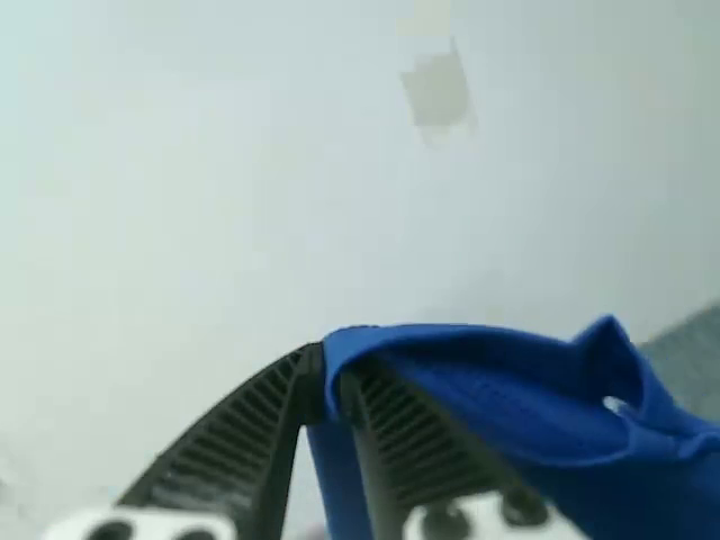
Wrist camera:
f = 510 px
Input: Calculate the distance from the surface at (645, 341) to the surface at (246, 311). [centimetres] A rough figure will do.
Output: 46 centimetres.
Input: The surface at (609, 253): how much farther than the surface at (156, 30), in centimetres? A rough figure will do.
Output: 13 centimetres.
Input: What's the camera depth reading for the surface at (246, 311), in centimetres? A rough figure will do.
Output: 53 centimetres.
